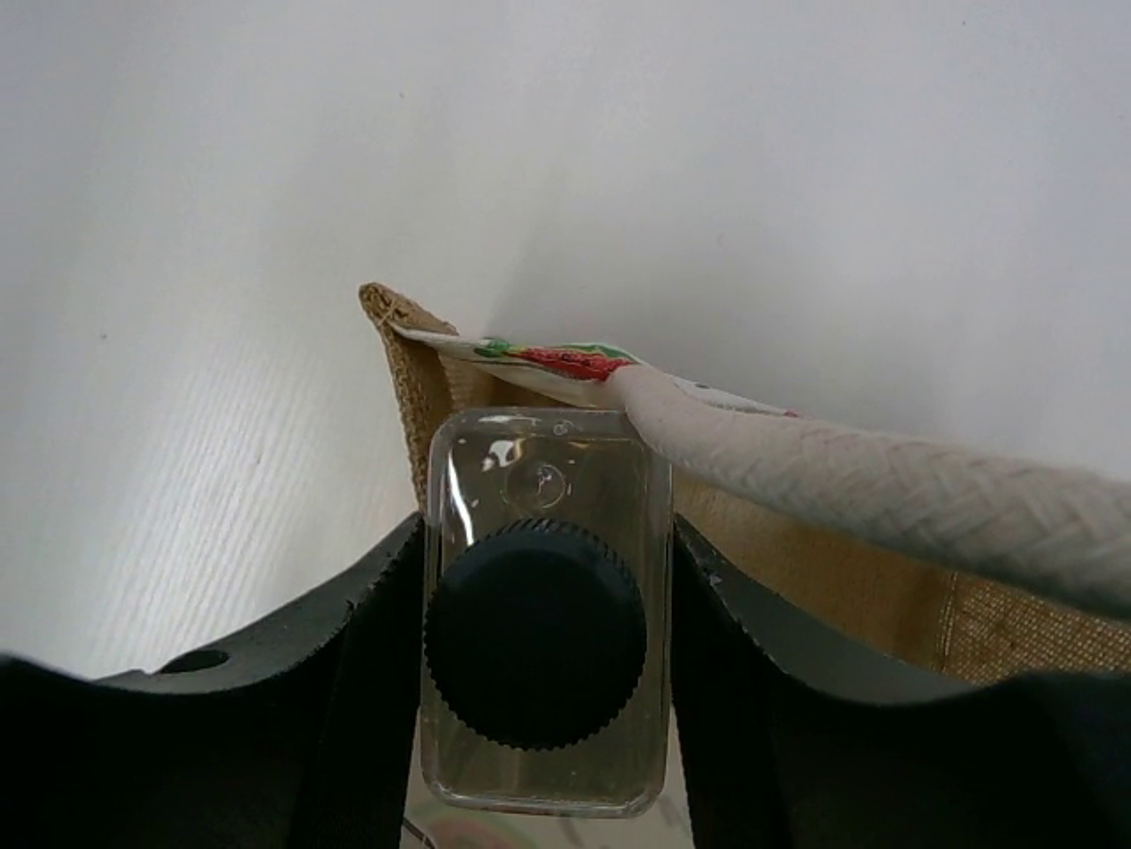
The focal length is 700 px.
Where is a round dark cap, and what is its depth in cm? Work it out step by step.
Pixel: (536, 632)
Endpoints: (443, 699), (630, 575)
Apparent size = sqrt((630 - 443)^2 + (699 - 575)^2) = 224 px
Real size ≈ 3.2 cm
Depth = focal length * real size / apparent size = 700 * 3.2 / 224 = 10.0 cm
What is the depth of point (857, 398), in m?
0.290
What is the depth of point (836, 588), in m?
0.278
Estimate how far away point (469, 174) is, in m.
0.294
